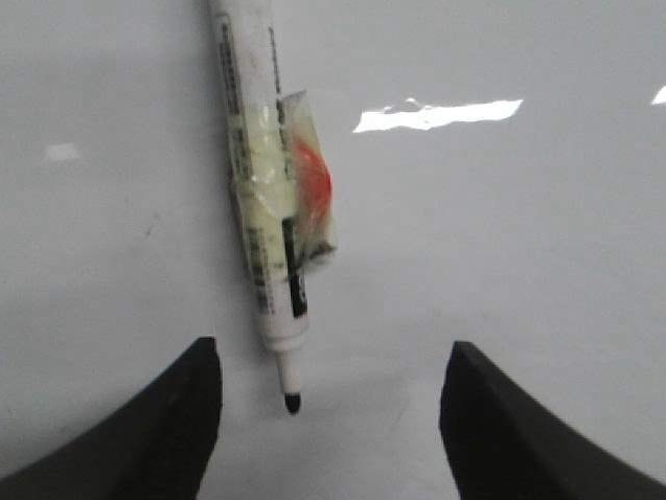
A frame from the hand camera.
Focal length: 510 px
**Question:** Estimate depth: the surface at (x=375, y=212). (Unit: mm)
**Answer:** about 162 millimetres

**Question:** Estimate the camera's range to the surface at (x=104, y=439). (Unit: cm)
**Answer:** about 7.4 centimetres

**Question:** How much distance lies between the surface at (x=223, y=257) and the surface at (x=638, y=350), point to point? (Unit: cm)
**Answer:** about 14.3 centimetres

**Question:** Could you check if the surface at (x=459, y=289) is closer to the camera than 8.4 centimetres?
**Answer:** no

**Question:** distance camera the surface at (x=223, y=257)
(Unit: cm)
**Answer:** about 16.3 centimetres

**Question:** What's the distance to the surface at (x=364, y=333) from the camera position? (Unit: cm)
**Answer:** about 17.1 centimetres

